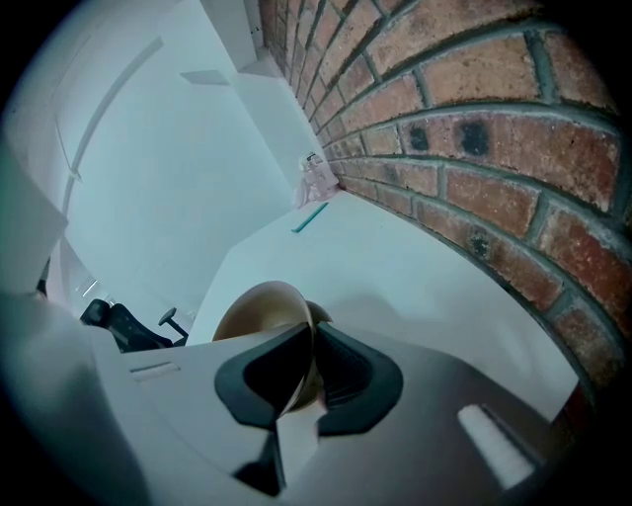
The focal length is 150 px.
camera to the bowl at pixel column 255, row 306 distance pls
(in m) Answer: 0.143
Estimate the distance from the camera to point column 208, row 210. (in m) Answer: 0.725
What's the distance to point column 369, row 165 from the camera position? (in m) Answer: 0.296
From where this photo was taken, how far away is point column 240, row 248? (in m) Answer: 0.612
How far into the scene is point column 253, row 220, counting from the camera? (in m) Answer: 0.805
